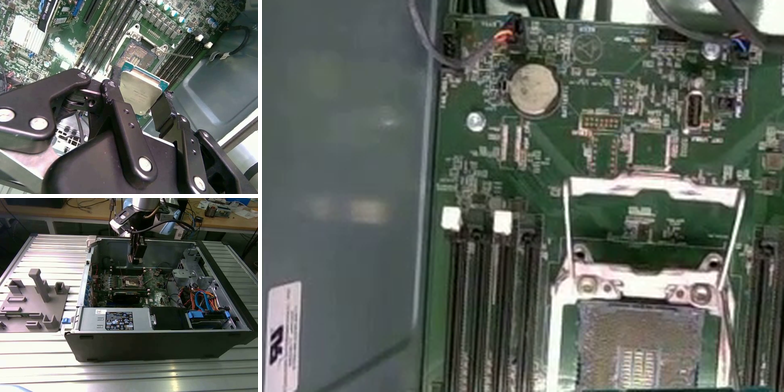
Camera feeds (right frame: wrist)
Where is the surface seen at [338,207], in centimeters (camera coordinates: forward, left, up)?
(20.8, 5.4, -0.4)

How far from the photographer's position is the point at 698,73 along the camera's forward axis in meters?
0.267

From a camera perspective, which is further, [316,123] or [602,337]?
[602,337]

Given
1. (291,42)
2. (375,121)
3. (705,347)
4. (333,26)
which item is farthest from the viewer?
(705,347)

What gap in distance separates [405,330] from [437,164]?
0.069m

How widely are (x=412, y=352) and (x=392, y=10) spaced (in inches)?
5.22

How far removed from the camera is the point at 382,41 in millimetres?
234

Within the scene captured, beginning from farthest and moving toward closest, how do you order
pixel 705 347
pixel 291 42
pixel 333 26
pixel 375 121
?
pixel 705 347 > pixel 375 121 > pixel 333 26 > pixel 291 42

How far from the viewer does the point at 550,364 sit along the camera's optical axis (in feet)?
0.904

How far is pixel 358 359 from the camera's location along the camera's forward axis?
0.227 meters

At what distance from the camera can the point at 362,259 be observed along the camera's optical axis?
227 millimetres

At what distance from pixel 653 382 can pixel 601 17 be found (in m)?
0.156

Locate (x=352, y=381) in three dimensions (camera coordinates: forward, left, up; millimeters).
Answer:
(224, 55, -61)

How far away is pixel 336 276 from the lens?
0.209 m

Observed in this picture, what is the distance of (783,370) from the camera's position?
258 millimetres

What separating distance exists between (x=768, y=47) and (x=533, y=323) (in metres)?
0.144

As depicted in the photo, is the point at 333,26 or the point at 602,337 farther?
the point at 602,337

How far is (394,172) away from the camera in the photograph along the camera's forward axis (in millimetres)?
250

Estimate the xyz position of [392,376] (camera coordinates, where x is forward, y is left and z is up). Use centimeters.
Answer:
(25.8, 4.9, -6.9)

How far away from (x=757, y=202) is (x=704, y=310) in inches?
1.95

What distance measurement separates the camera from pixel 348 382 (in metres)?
0.221
